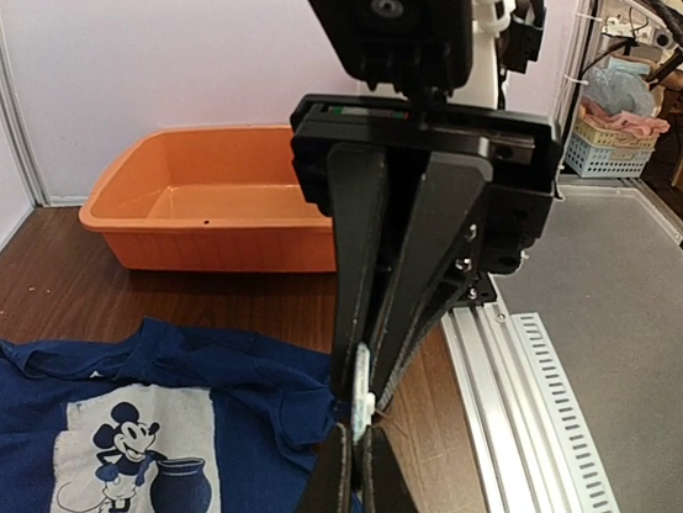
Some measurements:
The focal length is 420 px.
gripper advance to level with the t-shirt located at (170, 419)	17.9 centimetres
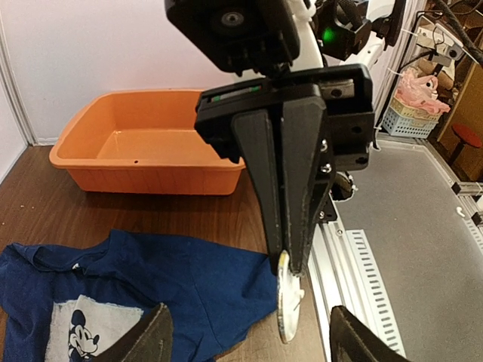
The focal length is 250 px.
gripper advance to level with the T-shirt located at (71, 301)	12.6 centimetres
